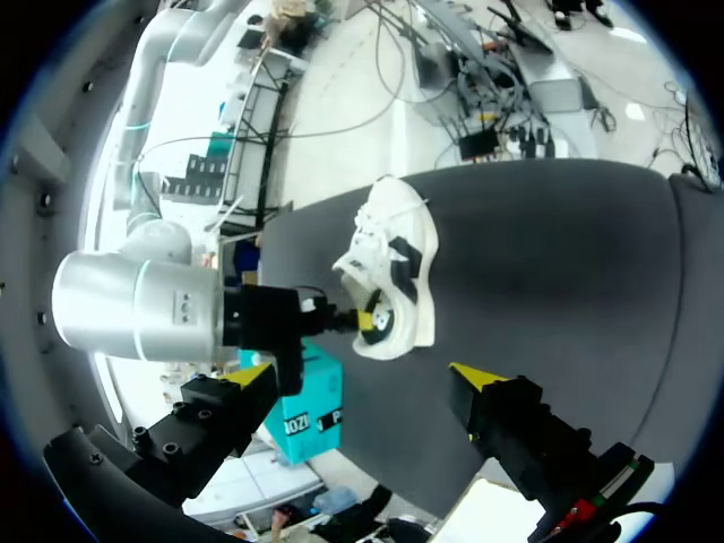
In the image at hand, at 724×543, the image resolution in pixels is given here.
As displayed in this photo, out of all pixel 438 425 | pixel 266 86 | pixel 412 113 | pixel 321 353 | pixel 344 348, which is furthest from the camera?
pixel 266 86

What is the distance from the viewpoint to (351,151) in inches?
66.25

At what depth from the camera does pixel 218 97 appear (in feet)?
6.851

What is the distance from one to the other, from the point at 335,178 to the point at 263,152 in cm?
195.2

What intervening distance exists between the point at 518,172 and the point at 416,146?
3.819ft

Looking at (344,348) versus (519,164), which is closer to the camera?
(519,164)

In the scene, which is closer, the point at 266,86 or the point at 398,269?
the point at 398,269

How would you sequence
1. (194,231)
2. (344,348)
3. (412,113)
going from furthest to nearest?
(194,231)
(412,113)
(344,348)

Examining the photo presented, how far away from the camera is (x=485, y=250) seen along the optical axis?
0.299 metres

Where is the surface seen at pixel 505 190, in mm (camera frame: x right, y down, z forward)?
(195, -119, 271)

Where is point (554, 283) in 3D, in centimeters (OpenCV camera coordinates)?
(23.7, 0.7, 22.6)

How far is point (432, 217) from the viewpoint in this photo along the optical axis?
1.187 feet

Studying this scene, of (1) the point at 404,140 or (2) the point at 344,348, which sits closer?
(2) the point at 344,348

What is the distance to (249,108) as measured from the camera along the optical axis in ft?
8.633

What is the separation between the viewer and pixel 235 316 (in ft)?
0.646

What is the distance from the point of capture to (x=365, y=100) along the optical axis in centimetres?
158.5

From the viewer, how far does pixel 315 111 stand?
2.177 m

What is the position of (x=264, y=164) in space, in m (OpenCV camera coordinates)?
(-1.432, -1.639, 2.983)

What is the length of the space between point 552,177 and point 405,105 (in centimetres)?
144.1

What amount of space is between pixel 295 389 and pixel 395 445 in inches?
13.33

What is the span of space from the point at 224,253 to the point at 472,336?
3084 mm

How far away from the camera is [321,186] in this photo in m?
1.983

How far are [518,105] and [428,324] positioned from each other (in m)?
1.024
